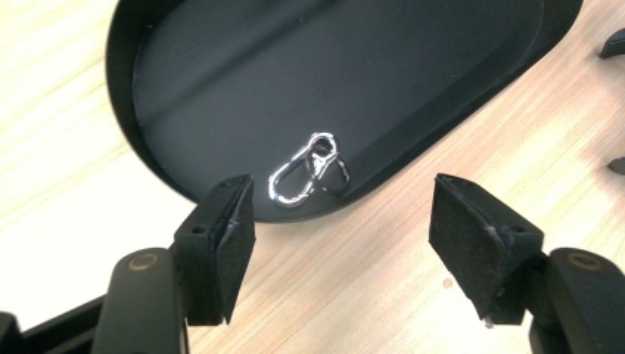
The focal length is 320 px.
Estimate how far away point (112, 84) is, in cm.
14.4
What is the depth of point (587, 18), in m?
0.23
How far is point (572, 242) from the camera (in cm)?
20.9
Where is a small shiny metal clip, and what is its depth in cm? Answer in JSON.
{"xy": [317, 154], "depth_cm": 18.3}
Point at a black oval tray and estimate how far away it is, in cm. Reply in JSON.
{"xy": [239, 75], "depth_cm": 18.1}
